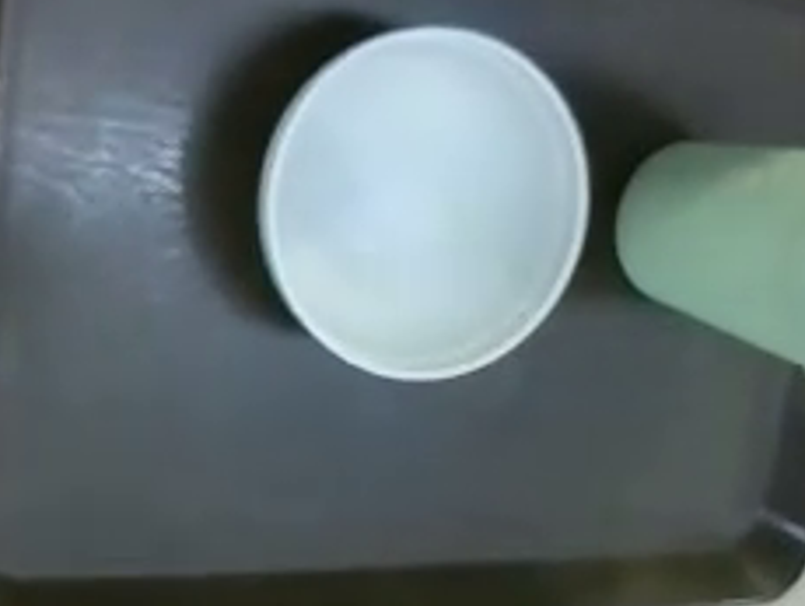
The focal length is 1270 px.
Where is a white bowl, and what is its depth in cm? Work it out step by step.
Pixel: (425, 194)
Opposite edges: (423, 29), (423, 380)
Apparent size = 380 − 29 = 351 px
Actual size ≈ 12.8 cm
Depth = focal length × actual size / apparent size = 1270 × 12.8 / 351 = 46.3 cm
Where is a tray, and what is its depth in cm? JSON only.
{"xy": [159, 471], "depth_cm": 46.3}
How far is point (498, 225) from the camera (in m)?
0.47
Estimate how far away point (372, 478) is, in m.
0.51
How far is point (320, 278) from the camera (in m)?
0.46
